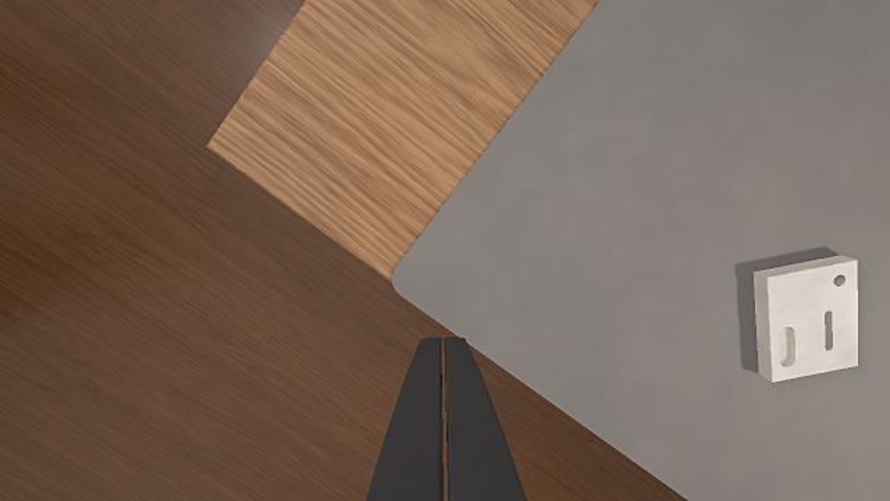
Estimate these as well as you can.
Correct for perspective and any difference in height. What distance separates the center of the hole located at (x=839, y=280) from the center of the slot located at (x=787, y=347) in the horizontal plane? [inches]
2
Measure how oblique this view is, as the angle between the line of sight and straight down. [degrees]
12
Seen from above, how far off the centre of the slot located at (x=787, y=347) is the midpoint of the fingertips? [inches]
10
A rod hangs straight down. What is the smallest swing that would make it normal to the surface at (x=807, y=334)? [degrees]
0
